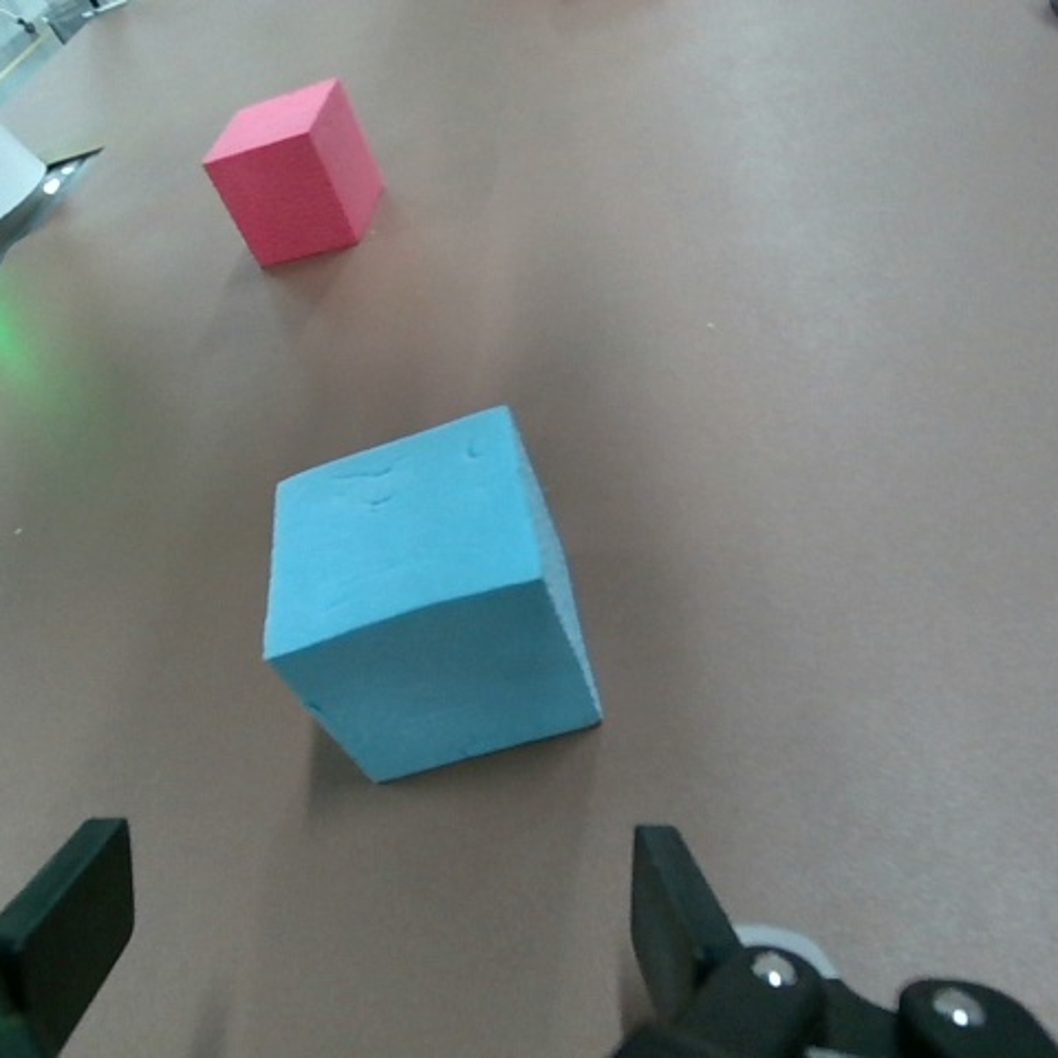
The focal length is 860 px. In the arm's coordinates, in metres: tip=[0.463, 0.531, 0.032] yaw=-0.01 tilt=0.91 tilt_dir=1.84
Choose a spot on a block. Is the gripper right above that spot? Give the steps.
Block: pixel (424, 633)
Going straight down, the gripper lands at: (460, 913)
Gap right in the image ≈ 0.011 m, after correcting for the viewing angle (in raw pixels, the point is left of the landing spot)
Gap up in the image ≈ 0.040 m
Image right, in the arm's axes = (cos(yaw), sin(yaw)) = (cos(-0.01), sin(-0.01)) = (1.000, -0.010)
Image up, in the arm's axes = (-sin(yaw), cos(yaw)) = (0.010, 1.000)
Move = gap right * image right + gap up * image up = 0.011 * (1.000, -0.010) + 0.040 * (0.010, 1.000) = (0.011, 0.040) m
New position = tip + move = (0.463, 0.531) + (0.011, 0.040) = (0.474, 0.571) m
Distance to move = sqrt(0.011^2 + 0.040^2) = 0.041 m
Lined up (within 0.02 m)? 0.041 >= 0.02, so no
